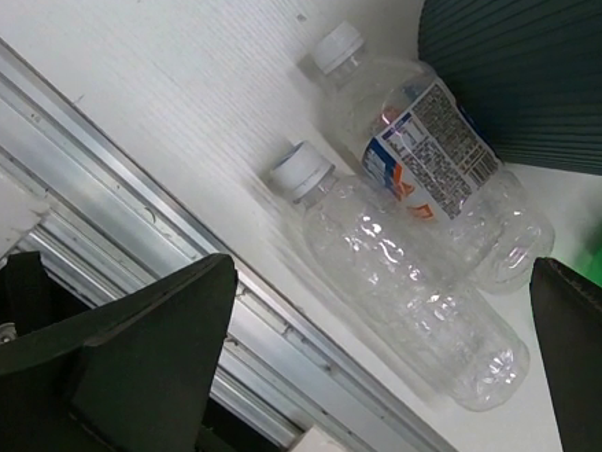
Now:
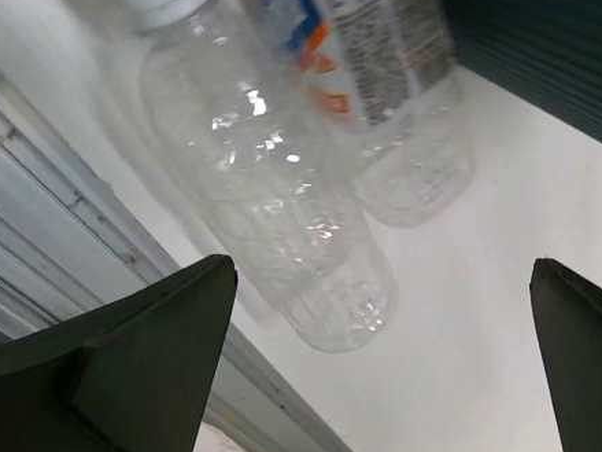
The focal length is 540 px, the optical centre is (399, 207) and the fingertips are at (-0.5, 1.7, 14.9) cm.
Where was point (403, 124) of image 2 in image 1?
[474, 212]
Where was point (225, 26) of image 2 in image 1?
[345, 186]
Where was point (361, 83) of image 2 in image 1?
[433, 192]
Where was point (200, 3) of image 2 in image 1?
[323, 174]
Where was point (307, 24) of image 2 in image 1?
[388, 167]
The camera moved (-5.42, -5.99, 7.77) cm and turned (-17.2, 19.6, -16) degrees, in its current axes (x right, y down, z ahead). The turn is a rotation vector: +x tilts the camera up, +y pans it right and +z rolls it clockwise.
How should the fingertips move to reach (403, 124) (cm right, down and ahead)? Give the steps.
Same point in image 1: (474, 212)
Lens distortion: small
Without the rotation = (474, 212) rotated by (17.2, -19.6, 16) degrees = (307, 40)
Disparity in x = 307 - 403 = -96 px
Pixels from centre = 307 - 399 = -92 px
Depth = (focal length · move right - pixels from centre · move ahead) / disparity = (540 · (-5.42) - (-92) · 7.77) / (-96) = (-2926.8 - (-714.84)) / (-96) = -2211.96 / (-96) = 23.0 cm
Right of the camera = (x - centre x) · depth / focal length = (403 - 399) · 23.0 / 540 = 0.2 cm
Down from the camera = (y - centre y) · depth / focal length = (124 - 207) · 23.0 / 540 = -3.5 cm
Offset = (right, down, depth) - fingertips = (0.2, -3.5, 23.0) - (-0.5, 1.7, 14.9) = (0.7, -5.2, 8.1) cm
Is that point where the fingertips would close? no
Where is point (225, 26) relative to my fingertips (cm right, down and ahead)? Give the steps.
Same point in image 1: (345, 186)
Lens distortion: small
Without the rotation = (345, 186) rotated by (17.2, -19.6, 16) degrees = (169, -40)
Disparity in y = -40 - 26 = -66 px
Pixels from centre = -40 - 207 = -247 px
Depth = (focal length · move down - pixels from centre · move ahead) / disparity = (540 · (-5.99) - (-247) · 7.77) / (-66) = (-3234.6 - (-1919.19)) / (-66) = -1315.41 / (-66) = 19.9 cm
Right of the camera = (x - centre x) · depth / focal length = (225 - 399) · 19.9 / 540 = -6.4 cm
Down from the camera = (y - centre y) · depth / focal length = (26 - 207) · 19.9 / 540 = -6.7 cm
Offset = (right, down, depth) - fingertips = (-6.4, -6.7, 19.9) - (-0.5, 1.7, 14.9) = (-5.9, -8.4, 5.0) cm
Is that point where the fingertips would close? no
